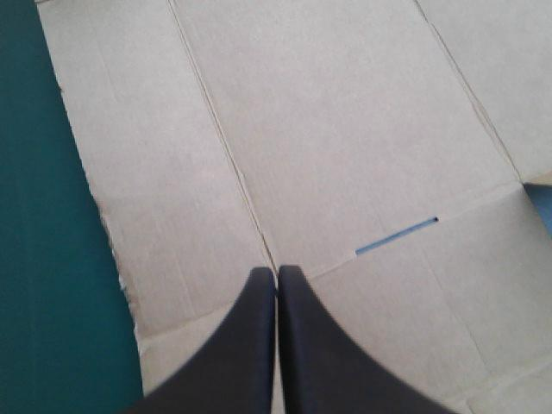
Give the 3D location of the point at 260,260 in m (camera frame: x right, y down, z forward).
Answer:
(-0.008, 0.053, 0.300)

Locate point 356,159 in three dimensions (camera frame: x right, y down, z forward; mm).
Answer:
(61, -19, 308)

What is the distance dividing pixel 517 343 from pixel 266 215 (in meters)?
0.181

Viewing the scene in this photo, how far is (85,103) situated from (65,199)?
3.12 inches

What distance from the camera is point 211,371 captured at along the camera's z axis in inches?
2.72

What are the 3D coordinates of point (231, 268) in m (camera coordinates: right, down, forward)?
(-0.029, 0.059, 0.301)

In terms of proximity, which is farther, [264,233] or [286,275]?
[264,233]

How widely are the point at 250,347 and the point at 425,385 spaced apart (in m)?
0.243

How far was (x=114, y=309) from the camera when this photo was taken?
0.988 feet

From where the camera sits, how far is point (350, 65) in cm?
32.3

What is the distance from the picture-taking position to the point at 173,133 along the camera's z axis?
12.91 inches

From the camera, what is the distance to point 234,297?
0.297 meters

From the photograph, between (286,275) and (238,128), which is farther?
(238,128)

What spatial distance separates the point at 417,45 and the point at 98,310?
300 mm

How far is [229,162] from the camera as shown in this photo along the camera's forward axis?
317 mm

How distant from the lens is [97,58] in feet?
1.143

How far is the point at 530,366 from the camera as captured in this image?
271 mm

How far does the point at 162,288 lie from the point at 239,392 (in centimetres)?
25.5

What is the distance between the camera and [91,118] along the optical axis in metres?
0.338
